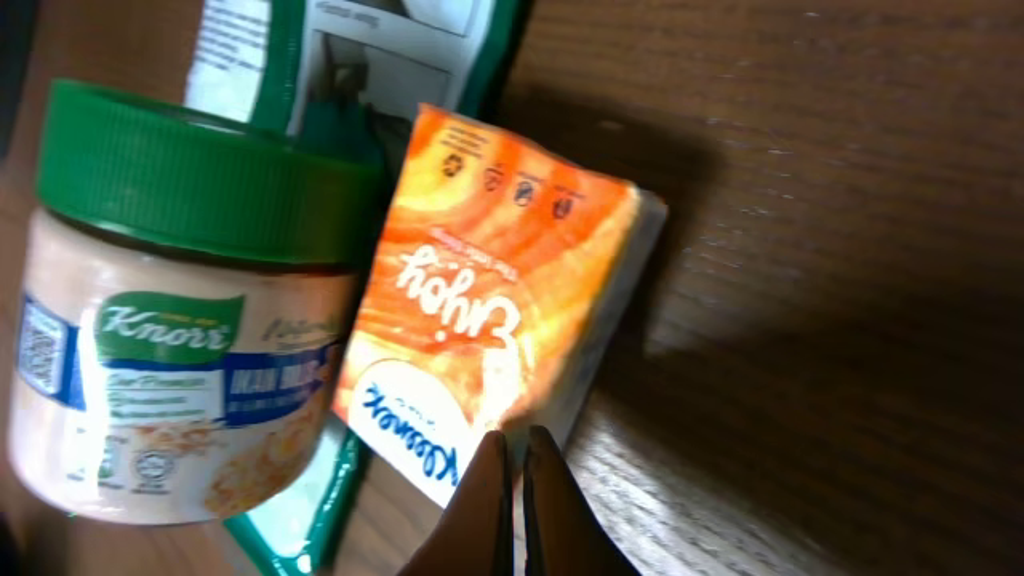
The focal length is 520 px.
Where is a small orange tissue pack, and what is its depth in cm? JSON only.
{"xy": [520, 234], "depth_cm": 9.4}
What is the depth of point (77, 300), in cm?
9.4
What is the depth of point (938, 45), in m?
0.084
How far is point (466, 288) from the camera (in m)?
0.099
